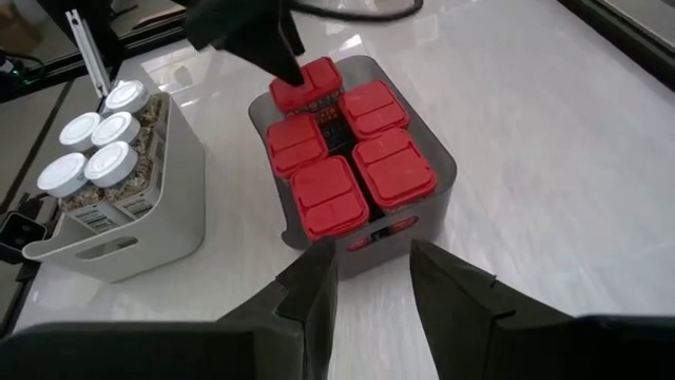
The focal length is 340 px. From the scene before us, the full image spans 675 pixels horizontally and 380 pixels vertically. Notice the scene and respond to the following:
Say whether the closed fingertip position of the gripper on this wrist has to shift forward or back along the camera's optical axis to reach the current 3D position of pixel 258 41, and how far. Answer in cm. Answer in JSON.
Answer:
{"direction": "forward", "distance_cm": 13.0}

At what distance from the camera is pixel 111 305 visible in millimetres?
353

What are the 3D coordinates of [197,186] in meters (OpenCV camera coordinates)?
(-0.168, -0.007, 0.395)

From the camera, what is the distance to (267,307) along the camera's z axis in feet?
0.202

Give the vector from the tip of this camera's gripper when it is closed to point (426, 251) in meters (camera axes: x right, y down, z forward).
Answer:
(0.012, -0.002, -0.017)

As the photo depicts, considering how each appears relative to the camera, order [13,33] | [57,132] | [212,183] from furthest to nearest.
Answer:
[13,33], [57,132], [212,183]

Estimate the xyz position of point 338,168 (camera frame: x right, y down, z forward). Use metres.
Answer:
(-0.003, -0.018, 0.268)

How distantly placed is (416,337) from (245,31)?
0.844 feet

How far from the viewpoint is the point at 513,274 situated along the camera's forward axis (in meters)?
0.279

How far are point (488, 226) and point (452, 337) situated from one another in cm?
25.6

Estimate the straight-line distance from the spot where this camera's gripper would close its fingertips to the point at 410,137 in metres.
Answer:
0.180

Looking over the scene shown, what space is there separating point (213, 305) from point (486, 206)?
27.6cm

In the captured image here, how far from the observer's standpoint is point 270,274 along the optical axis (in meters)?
0.330

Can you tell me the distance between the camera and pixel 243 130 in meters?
0.466

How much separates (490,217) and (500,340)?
0.276 metres

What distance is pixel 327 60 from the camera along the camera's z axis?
34.1 cm

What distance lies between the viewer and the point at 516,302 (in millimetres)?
64

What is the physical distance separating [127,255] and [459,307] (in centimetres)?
34.8

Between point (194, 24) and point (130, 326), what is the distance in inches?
8.77

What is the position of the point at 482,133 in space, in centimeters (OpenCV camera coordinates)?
(15.2, -6.3, 36.8)

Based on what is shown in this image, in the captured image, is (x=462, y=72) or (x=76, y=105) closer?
(x=462, y=72)

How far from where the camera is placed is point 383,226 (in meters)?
0.250

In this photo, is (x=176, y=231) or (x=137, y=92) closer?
(x=176, y=231)

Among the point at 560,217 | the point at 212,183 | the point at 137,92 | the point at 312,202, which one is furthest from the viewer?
the point at 212,183

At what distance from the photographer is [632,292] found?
25.2 cm

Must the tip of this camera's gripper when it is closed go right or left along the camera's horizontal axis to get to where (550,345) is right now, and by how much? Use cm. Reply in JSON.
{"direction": "right", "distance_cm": 1.8}

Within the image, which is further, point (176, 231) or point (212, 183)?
point (212, 183)
